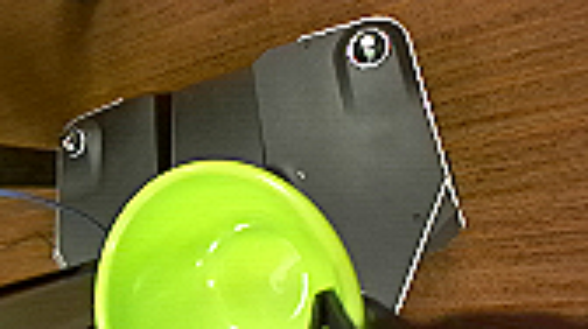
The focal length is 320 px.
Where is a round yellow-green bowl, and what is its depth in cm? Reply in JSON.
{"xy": [229, 253], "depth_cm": 16.7}
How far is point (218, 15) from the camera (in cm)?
79.3
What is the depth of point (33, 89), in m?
1.008
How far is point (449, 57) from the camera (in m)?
0.606
